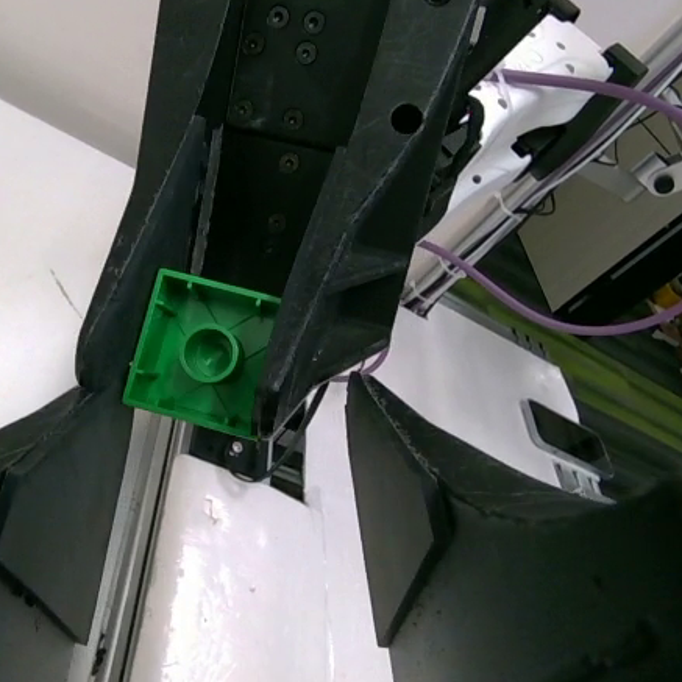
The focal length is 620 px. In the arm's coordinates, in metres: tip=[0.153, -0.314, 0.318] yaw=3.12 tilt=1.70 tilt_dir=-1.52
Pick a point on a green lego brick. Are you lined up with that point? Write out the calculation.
Green lego brick: pixel (195, 372)
Going straight down, the gripper lands at: (235, 384)
Error right in the image ≈ -0.013 m
Error up in the image ≈ -0.007 m
Image right, in the arm's axes = (cos(yaw), sin(yaw)) = (cos(3.12), sin(3.12)) = (-1.000, 0.022)
Image up, in the arm's axes = (-sin(yaw), cos(yaw)) = (-0.022, -1.000)
Move = error right * image right + error up * image up = -0.013 * (-1.000, 0.022) + (-0.007) * (-0.022, -1.000) = (0.013, 0.007) m
Target = tip + move = (0.153, -0.314) + (0.013, 0.007) = (0.166, -0.307) m
Distance to move = sqrt(0.013^2 + 0.007^2) = 0.015 m
Lined up (within 0.02 m)? 0.015 < 0.02, so yes
